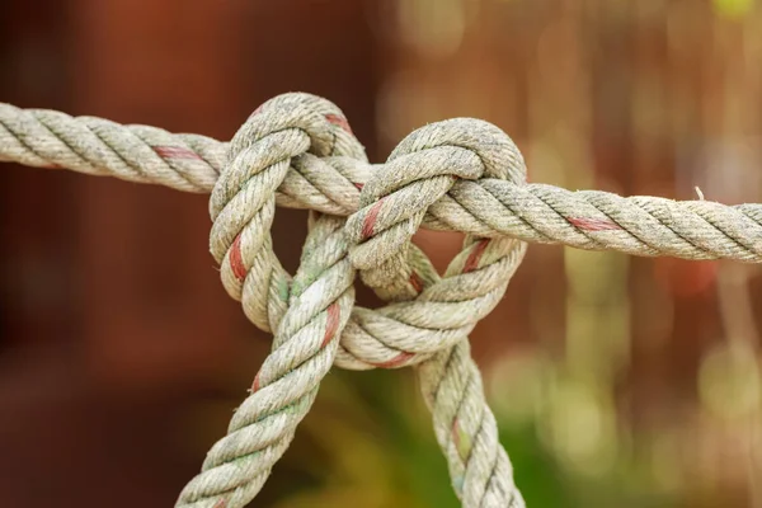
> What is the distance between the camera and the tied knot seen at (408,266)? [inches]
11.2 inches
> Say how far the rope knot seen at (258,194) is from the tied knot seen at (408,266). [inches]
1.8 inches
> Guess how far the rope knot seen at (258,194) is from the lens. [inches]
10.6 inches
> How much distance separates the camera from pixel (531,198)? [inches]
10.5 inches
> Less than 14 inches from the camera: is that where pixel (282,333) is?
yes
